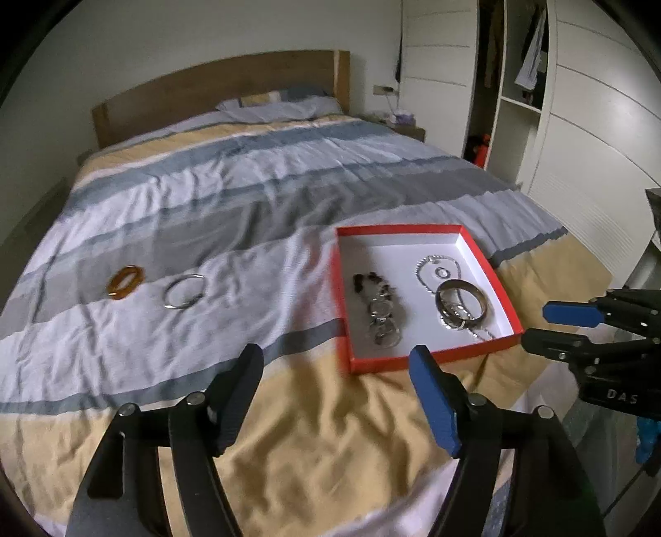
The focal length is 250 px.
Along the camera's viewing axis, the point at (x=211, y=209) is 47.5 cm out.
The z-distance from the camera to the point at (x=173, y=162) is 78.9 cm.
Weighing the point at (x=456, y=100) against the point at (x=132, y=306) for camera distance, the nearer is the point at (x=132, y=306).
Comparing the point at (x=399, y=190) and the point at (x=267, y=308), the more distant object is the point at (x=399, y=190).
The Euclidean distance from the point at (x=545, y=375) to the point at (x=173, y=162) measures 122.5 cm.
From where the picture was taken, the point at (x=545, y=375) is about 21.2 cm away.
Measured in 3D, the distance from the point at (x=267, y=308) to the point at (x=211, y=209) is 31.1 cm.
